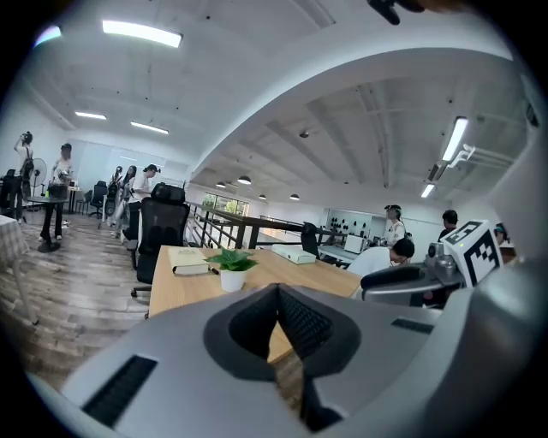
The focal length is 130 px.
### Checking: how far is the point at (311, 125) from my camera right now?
Around 290.2 centimeters

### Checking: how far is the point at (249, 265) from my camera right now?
Around 45.2 centimeters

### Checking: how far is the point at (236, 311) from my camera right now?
Around 6.1 centimeters

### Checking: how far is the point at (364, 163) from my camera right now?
Around 385.7 centimeters

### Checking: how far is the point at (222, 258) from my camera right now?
Around 42.6 centimeters

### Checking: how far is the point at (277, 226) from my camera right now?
Around 137.9 centimeters

